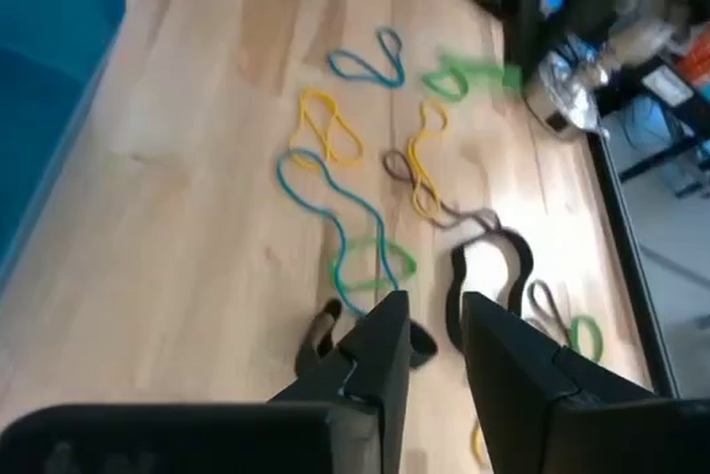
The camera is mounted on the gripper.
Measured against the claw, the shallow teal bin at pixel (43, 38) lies left.
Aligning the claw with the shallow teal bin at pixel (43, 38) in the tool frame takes 19.6 centimeters to the left and 7.4 centimeters up.
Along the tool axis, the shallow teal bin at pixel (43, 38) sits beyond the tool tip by 15.0 centimeters.
